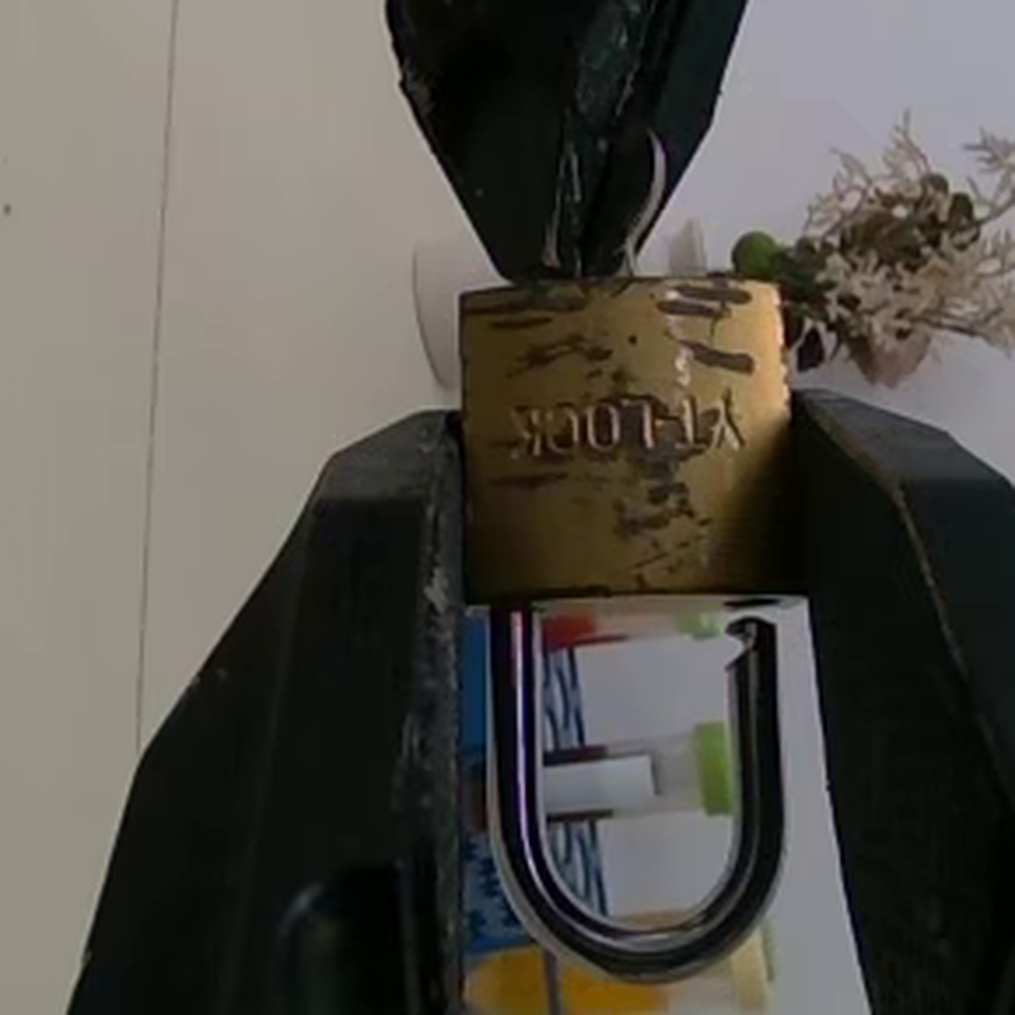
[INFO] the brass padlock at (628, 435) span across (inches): 0.9
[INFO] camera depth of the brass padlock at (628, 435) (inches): 3.8
